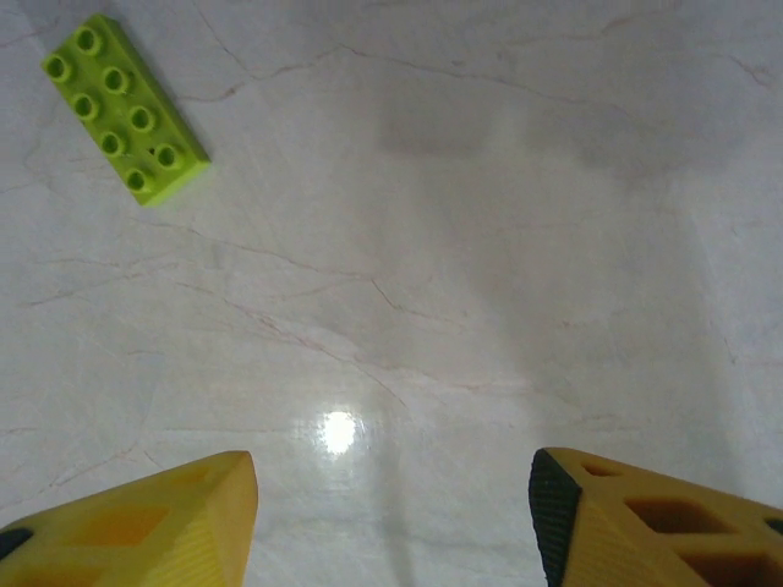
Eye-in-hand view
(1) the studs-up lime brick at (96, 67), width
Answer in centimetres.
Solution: 3.2 centimetres
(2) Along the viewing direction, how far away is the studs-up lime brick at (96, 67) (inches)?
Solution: 6.9 inches
